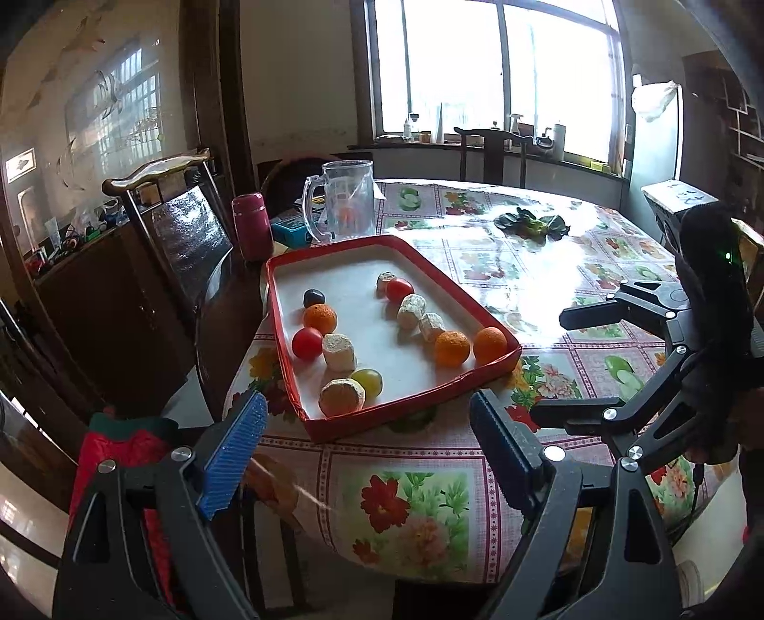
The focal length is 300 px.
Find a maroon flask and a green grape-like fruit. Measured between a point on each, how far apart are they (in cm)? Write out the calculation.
Maroon flask: at (252, 226), depth: about 52.1 cm
Green grape-like fruit: at (369, 382), depth: about 23.4 cm
Difference in the image plane: about 31.7 cm
Depth difference = 52.1 - 23.4 = 28.7 cm
Distance = sqrt(difference in the image plane^2 + depth difference^2) = sqrt(31.7^2 + 28.7^2) = 42.8 cm
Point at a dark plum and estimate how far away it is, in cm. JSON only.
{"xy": [314, 297], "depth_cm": 34.4}
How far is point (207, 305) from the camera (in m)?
0.441
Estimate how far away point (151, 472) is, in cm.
6.0
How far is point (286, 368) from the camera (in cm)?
24.2
